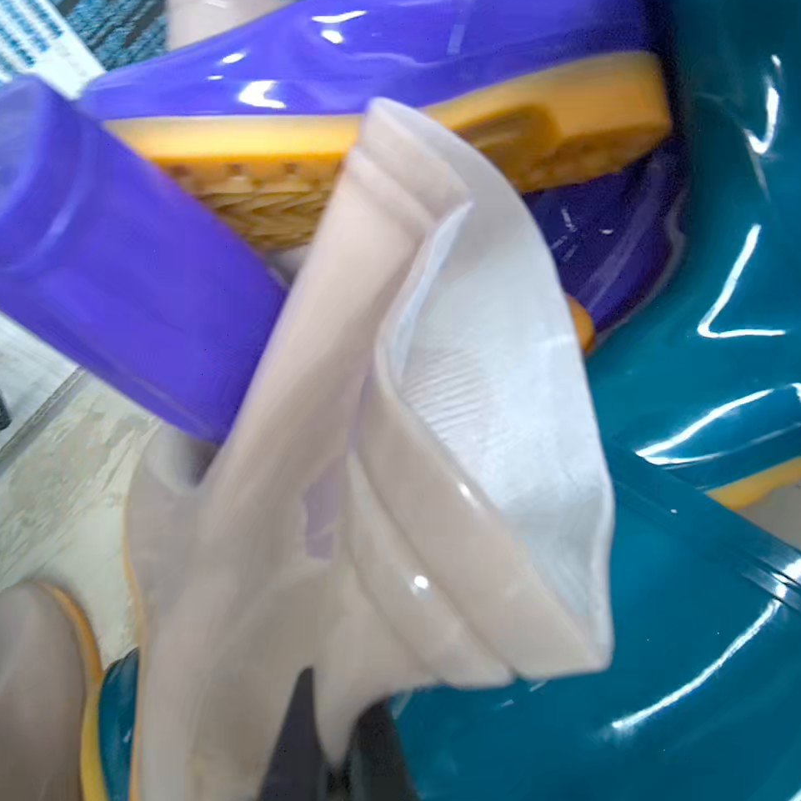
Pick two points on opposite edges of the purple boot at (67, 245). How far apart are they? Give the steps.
Physical size ~ 5.3 cm
Edges: (18, 321), (129, 150)
Size in the image = sqrt((129 - 18)**2 + (321 - 150)**2) = 204 px
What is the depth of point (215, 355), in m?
0.189
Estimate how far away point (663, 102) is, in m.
0.227
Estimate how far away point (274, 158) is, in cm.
18.0
